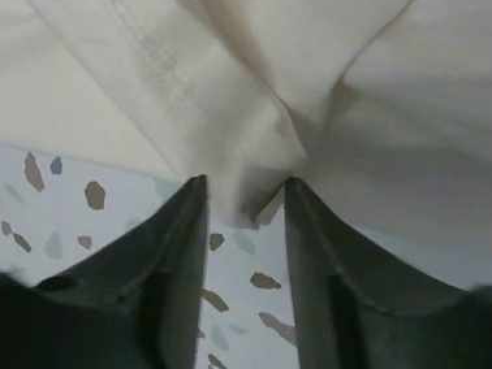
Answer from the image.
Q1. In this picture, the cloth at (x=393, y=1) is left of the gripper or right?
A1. right

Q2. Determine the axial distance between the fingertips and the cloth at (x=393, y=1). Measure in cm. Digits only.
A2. 3.3

